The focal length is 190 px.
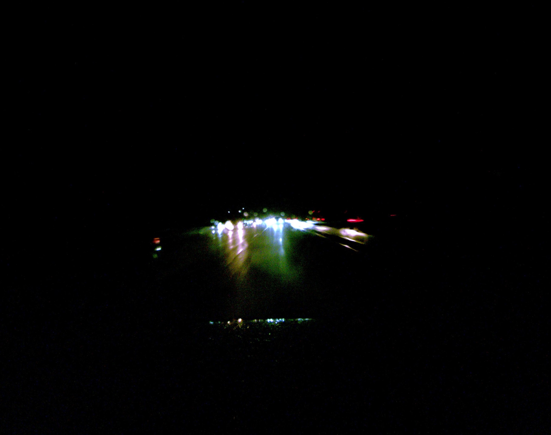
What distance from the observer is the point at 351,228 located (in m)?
13.6

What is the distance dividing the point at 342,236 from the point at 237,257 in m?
5.49

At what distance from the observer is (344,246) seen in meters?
9.48

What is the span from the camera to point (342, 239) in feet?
33.4

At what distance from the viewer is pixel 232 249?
10.9m

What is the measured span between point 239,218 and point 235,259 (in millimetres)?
27503

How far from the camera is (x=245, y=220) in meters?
38.2

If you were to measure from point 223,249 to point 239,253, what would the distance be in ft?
6.42

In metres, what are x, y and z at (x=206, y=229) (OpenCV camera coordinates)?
(-17.49, 2.41, 48.42)

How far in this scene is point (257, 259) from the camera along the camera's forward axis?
7760mm

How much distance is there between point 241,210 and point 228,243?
74.2ft

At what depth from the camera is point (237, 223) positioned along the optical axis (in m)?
35.2

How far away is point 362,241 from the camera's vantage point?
7.71m

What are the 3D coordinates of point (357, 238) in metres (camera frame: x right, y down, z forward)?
(3.44, 0.80, 8.26)

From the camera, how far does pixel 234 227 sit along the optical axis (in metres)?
35.0

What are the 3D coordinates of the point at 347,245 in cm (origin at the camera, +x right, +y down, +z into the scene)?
(333, 122, 911)
